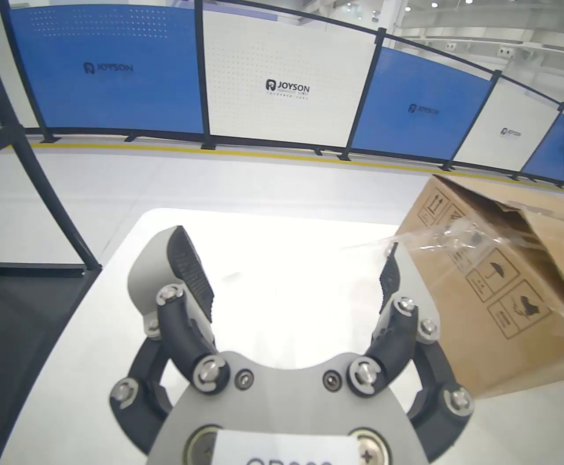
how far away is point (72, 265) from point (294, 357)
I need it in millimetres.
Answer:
Looks like 592 mm.
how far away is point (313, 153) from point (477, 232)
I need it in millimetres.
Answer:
Looks like 2351 mm.
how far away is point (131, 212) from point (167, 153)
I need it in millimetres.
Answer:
Looks like 881 mm.
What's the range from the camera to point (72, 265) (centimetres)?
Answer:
I'd say 48.4 cm.
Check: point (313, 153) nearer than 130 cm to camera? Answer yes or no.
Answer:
no
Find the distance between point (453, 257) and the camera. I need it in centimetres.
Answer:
Around 23.5 cm.
